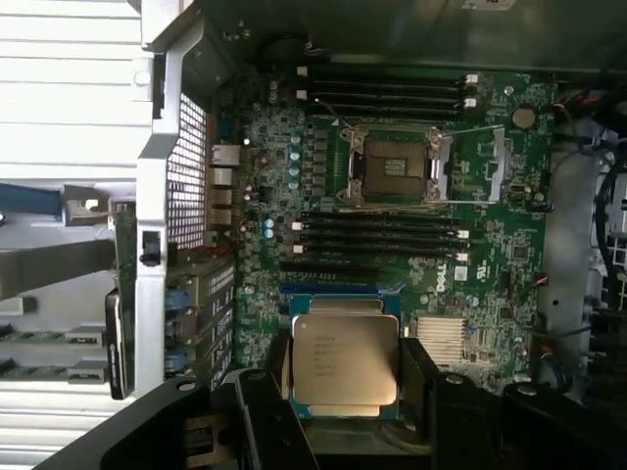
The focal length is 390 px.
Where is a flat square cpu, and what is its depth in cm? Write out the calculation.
Position in the image: (346, 362)
Opposite edges: (345, 315), (345, 405)
Size in the image = 405 − 315 = 90 px
Real size ≈ 3.2 cm
Distance = focal length × real size / size in the image = 390 × 3.2 / 90 = 13.9 cm
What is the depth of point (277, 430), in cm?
7.6
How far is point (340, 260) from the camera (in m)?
0.363
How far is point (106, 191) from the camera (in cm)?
38.1
